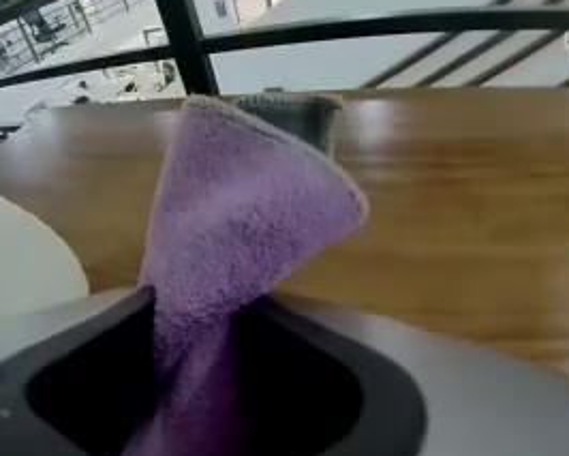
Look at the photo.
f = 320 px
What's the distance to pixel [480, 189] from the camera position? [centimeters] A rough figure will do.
28
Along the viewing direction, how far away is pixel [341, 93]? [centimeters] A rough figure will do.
42
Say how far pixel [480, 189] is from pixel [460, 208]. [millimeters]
30
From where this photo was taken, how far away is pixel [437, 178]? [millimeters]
296
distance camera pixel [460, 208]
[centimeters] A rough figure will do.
27
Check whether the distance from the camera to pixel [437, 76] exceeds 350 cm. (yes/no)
No
